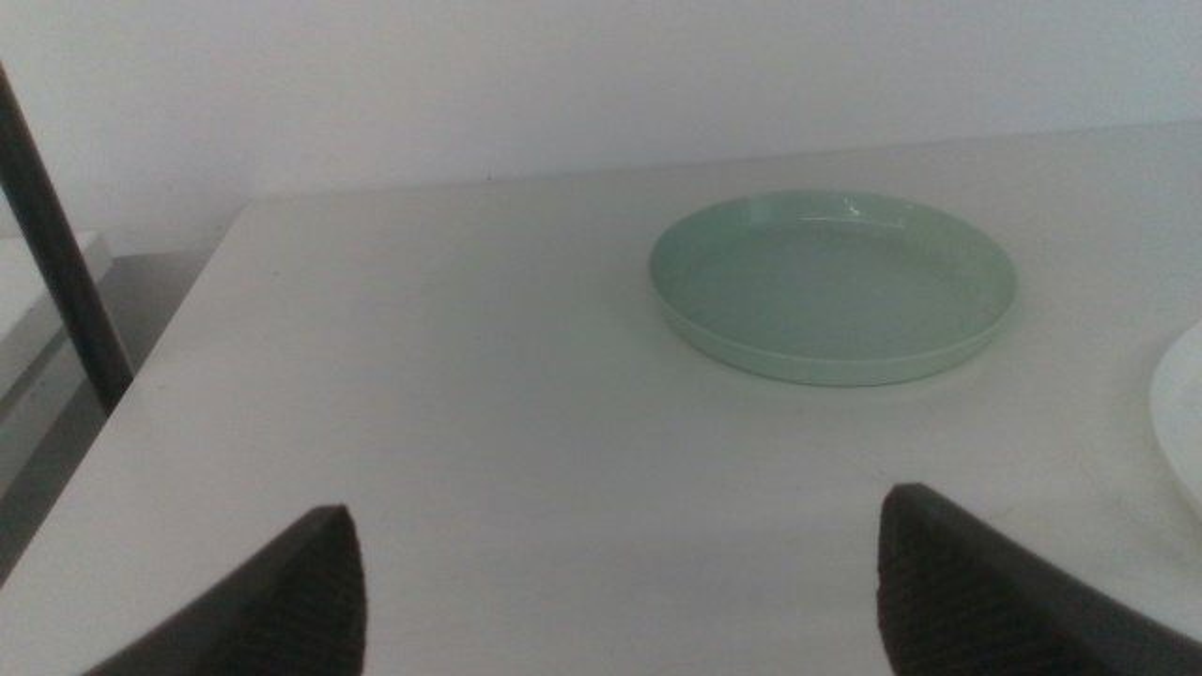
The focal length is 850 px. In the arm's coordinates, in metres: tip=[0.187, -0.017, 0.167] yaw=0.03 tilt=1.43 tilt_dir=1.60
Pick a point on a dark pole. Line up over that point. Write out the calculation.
Dark pole: at (55, 245)
Where the gripper would land: below the picture
Error right in the picture ≈ -0.256 m
Error up in the picture ≈ 0.279 m
Picture right, in the arm's axes = (cos(yaw), sin(yaw)) = (cos(0.03), sin(0.03)) = (1.000, 0.030)
Picture up, in the arm's axes = (-sin(yaw), cos(yaw)) = (-0.030, 1.000)
Move = error right × picture right + error up × picture up = -0.256 × (1.000, 0.030) + 0.279 × (-0.030, 1.000) = (-0.264, 0.271) m
Target = tip + move = (0.187, -0.017) + (-0.264, 0.271) = (-0.077, 0.254) m
Length of the move = √((-0.264)² + 0.271²) = 0.378 m
Lined up before the move (within 0.02 m)? 0.378 ≥ 0.02, so no
